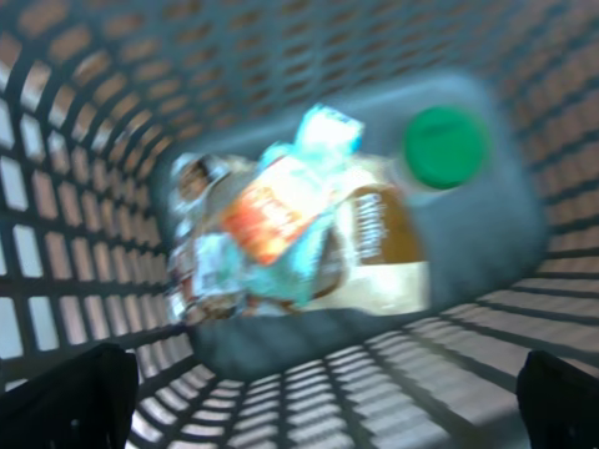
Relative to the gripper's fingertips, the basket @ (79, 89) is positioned 159 mm to the left, 37 mm up and 203 mm forward.
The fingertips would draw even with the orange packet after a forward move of 228 mm.
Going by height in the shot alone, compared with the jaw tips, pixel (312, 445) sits lower.
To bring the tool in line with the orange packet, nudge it left.
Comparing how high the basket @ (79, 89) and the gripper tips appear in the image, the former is higher.
